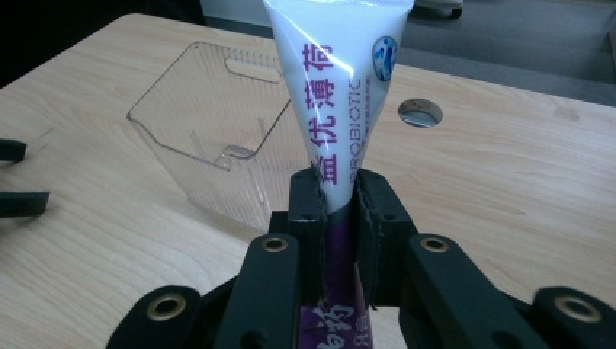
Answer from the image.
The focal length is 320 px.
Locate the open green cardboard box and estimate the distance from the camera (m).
I can't find the open green cardboard box in this picture.
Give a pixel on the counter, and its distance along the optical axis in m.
(523, 189), 0.290 metres
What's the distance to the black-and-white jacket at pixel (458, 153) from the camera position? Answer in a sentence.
No black-and-white jacket in view, so I can't say.
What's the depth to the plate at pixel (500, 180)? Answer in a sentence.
This photo doesn't show any plate.
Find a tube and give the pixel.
(333, 109)
